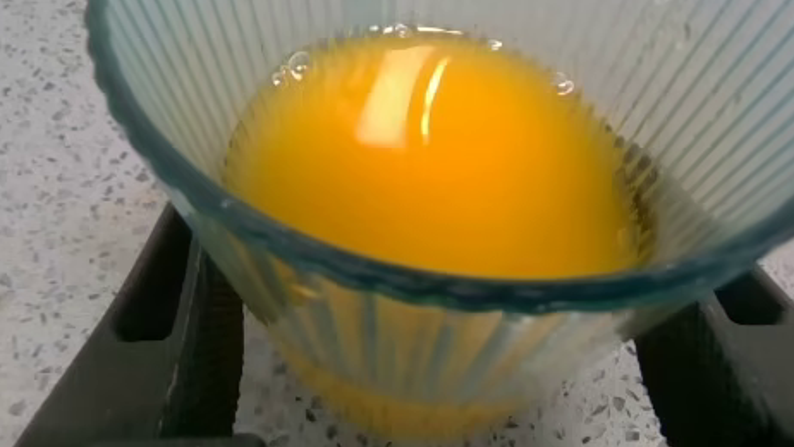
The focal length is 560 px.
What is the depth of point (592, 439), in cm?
14.3
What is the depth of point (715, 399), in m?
0.076
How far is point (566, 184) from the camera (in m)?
0.114
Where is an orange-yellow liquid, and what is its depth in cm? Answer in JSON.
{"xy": [416, 153], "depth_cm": 11.7}
